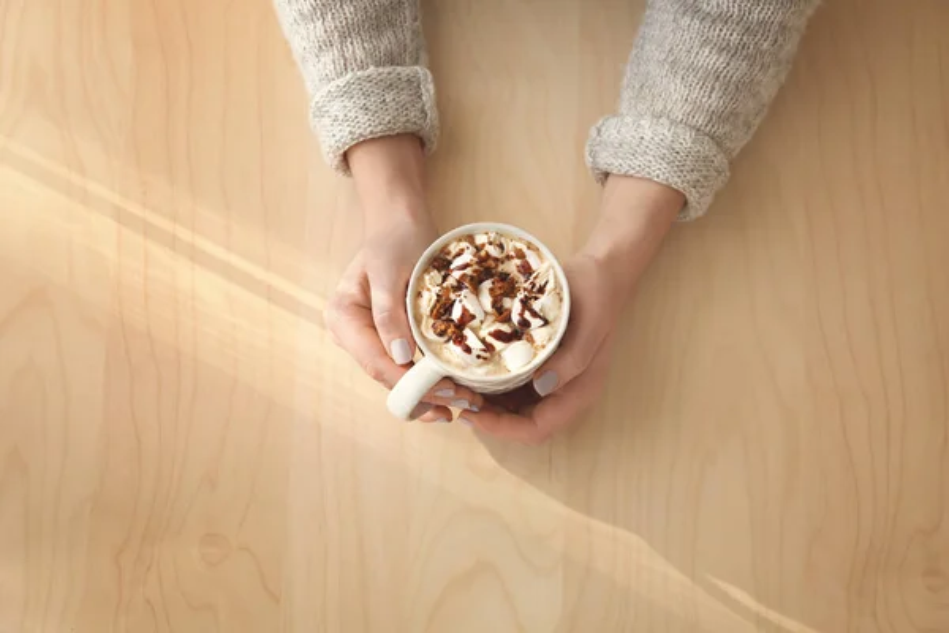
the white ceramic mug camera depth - 71.9cm
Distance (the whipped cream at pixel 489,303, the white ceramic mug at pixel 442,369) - 4.4cm
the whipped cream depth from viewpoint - 72.1cm
